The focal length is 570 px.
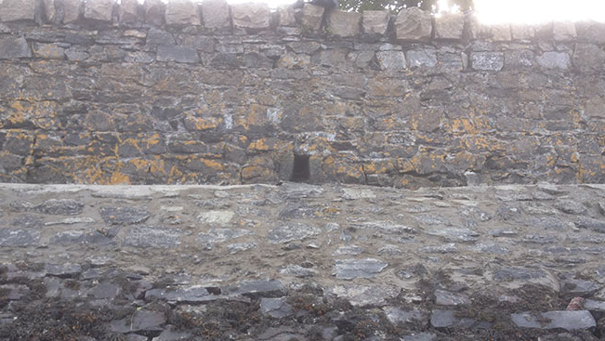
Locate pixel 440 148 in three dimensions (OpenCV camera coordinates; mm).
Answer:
(1117, -181, 4626)

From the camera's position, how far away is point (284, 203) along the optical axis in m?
3.94

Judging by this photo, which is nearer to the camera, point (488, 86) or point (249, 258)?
point (249, 258)

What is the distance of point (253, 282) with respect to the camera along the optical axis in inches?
119

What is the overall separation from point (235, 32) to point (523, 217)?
2589 mm

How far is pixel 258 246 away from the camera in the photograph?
3.44 m

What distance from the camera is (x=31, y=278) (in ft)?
9.75

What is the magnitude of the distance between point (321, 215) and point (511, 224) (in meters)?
1.30

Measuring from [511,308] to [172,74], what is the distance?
9.78 ft

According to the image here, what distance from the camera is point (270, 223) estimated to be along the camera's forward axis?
3.69 meters

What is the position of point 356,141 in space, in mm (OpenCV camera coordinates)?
(431, -230, 4560)

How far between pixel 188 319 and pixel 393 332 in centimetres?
96

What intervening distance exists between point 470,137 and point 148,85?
2.60 metres

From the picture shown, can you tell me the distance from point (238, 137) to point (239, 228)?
1.05m

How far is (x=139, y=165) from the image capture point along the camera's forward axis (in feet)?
14.2

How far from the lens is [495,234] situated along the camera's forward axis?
145 inches

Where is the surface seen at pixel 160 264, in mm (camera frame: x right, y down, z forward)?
(-795, 525, 3214)

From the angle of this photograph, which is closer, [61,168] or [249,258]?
[249,258]

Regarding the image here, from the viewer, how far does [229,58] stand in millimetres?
4541

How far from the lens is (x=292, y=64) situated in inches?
181
